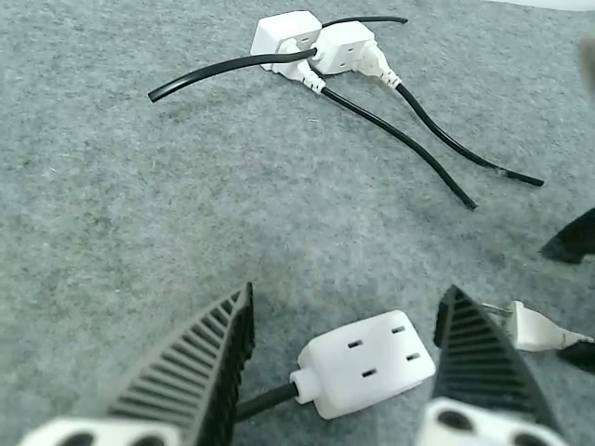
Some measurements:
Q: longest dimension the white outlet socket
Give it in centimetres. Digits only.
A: 5.6
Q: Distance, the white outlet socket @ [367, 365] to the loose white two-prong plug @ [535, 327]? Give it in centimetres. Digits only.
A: 10.2
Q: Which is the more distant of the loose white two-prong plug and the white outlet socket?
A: loose white two-prong plug
